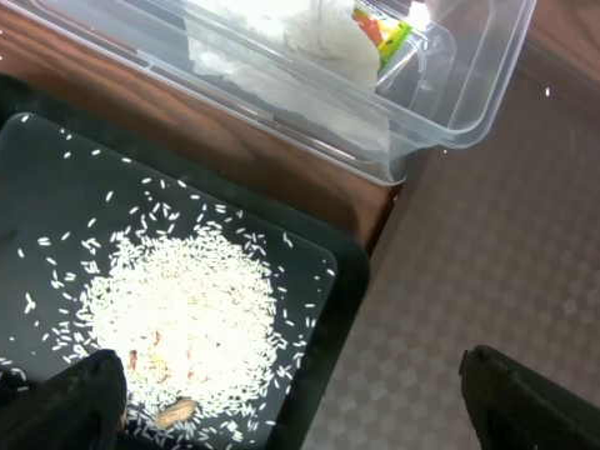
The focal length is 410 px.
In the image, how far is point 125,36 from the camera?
27.6 centimetres

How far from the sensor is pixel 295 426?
0.893 ft

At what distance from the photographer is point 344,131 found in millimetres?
276

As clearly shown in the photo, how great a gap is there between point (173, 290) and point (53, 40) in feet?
0.63

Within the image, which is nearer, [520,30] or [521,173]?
[520,30]

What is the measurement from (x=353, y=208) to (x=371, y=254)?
1.47 inches

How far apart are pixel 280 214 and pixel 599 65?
324mm

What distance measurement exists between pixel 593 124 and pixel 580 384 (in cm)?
22.0

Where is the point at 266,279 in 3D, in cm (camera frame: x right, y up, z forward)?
(-2.4, -3.9, 28.9)

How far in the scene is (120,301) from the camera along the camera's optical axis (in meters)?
0.27

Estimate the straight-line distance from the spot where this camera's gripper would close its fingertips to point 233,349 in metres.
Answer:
0.20

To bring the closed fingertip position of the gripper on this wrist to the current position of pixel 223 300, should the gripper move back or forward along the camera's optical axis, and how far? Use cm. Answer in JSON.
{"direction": "forward", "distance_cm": 18.6}

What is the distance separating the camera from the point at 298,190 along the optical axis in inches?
11.85

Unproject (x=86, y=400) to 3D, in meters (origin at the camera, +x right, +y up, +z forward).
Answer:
(-0.044, -0.036, 0.082)

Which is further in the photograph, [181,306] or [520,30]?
[181,306]

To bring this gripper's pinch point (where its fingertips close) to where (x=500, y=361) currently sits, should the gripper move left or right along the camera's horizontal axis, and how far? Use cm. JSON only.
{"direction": "right", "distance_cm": 4.4}

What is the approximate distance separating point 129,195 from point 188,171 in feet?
0.15

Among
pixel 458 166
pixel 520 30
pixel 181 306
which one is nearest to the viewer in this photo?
pixel 520 30

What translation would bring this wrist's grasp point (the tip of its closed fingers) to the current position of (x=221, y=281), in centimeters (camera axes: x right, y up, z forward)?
(-5.1, -0.6, 18.7)

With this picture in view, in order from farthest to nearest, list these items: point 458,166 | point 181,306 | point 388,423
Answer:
point 458,166 → point 388,423 → point 181,306

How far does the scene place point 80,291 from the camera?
0.26 meters

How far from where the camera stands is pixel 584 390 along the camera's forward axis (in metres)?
0.33

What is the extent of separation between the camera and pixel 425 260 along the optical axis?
313 mm

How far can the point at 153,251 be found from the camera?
0.28 meters

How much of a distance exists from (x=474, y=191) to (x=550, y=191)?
0.234 ft

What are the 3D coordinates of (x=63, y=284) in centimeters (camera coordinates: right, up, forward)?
(-15.6, -3.9, 26.1)

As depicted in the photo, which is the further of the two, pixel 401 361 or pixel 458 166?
pixel 458 166
